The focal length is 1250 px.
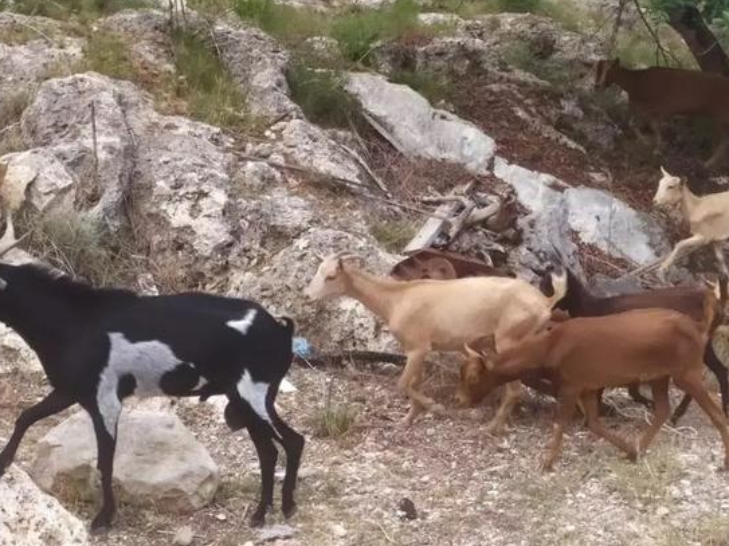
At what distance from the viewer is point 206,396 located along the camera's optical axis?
6134 millimetres

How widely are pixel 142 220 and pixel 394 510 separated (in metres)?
3.82

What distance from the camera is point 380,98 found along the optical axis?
37.7ft

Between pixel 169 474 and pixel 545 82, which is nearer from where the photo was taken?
pixel 169 474

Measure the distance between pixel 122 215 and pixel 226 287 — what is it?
39.2 inches

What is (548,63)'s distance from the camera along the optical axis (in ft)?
45.8

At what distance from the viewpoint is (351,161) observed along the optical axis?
10413 millimetres

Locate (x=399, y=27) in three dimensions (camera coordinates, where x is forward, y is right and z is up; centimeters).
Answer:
(1405, 39, 275)

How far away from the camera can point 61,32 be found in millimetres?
11181

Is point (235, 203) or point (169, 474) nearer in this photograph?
point (169, 474)

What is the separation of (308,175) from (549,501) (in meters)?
4.21

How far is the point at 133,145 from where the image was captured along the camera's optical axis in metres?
9.78

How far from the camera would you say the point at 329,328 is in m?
8.75

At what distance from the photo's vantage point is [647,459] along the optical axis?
22.9 feet

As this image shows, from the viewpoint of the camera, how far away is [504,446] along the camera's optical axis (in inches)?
291

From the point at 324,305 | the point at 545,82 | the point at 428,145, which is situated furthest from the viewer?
the point at 545,82

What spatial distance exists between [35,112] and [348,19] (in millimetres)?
4630

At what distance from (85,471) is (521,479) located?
2322 millimetres

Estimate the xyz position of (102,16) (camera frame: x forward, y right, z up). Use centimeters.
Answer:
(1174, -241, 236)

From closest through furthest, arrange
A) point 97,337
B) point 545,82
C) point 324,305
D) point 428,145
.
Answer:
point 97,337 → point 324,305 → point 428,145 → point 545,82

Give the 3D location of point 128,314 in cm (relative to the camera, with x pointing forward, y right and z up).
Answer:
(600, -111, -20)

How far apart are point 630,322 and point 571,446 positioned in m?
0.89

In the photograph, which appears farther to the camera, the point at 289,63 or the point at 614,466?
the point at 289,63
